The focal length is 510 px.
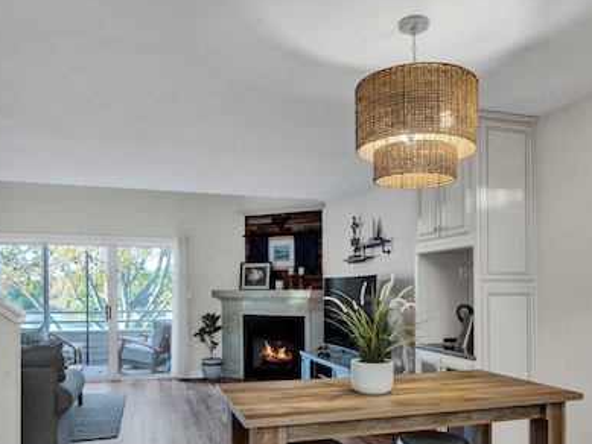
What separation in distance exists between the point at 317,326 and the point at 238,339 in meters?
1.15

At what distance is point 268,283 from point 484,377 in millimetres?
5104

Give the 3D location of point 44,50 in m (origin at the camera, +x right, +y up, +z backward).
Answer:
(-1.16, 0.78, -2.52)

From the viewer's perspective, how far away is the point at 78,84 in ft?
9.53

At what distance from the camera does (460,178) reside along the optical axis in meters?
3.33

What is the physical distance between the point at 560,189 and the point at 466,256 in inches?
37.5

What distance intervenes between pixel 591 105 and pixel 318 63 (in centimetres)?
160

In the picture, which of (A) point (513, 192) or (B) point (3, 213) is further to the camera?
(B) point (3, 213)

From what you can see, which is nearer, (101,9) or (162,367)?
(101,9)

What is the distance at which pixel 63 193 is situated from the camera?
6998mm

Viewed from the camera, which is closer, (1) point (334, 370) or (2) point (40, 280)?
(1) point (334, 370)

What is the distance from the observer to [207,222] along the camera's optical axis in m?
7.44

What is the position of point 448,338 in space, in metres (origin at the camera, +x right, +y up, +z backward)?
(1.17, -0.90, -3.80)

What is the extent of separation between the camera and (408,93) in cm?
193

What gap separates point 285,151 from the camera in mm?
4229

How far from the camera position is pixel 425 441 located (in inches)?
90.4

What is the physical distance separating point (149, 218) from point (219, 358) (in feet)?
7.21

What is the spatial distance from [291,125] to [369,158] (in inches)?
55.5

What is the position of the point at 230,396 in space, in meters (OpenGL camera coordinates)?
(-0.26, -0.69, -1.97)

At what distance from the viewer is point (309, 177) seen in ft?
16.8

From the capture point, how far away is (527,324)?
3.12 metres

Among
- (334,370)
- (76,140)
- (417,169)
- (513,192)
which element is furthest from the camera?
(334,370)

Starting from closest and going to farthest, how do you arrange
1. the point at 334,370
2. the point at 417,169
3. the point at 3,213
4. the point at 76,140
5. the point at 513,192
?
the point at 417,169, the point at 513,192, the point at 76,140, the point at 334,370, the point at 3,213
